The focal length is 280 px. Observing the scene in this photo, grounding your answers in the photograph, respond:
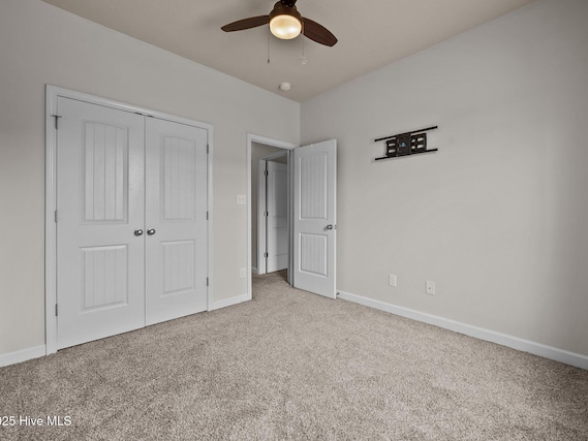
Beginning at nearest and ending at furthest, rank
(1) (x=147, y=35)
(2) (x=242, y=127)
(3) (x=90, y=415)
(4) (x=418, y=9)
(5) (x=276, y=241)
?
(3) (x=90, y=415)
(4) (x=418, y=9)
(1) (x=147, y=35)
(2) (x=242, y=127)
(5) (x=276, y=241)

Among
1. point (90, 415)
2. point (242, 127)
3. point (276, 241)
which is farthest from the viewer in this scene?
point (276, 241)

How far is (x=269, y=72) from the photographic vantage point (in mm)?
3311

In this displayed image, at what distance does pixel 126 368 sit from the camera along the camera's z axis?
2.07 metres

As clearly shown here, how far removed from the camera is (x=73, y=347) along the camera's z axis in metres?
2.42

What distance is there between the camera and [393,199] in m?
3.07

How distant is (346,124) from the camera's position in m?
3.57

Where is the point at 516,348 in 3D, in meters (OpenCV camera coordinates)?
(1.81, 1.04, 2.21)

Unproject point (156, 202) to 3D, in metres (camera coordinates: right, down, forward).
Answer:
(-1.36, -0.18, 2.88)

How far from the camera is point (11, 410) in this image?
166 centimetres

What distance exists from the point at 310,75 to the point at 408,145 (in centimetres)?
145

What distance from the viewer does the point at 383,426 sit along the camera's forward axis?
1.43 m

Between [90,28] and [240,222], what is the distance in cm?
224

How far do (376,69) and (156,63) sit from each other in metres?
2.35

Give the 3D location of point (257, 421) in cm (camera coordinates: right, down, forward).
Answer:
(-18, 106, 149)

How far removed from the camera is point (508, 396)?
5.35 ft

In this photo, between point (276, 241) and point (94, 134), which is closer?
point (94, 134)

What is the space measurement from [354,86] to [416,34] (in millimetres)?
987

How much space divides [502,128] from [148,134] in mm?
3210

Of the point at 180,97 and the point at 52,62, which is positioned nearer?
the point at 52,62

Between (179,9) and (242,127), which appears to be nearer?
(179,9)

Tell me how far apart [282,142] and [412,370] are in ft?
10.3

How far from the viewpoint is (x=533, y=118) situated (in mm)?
2117
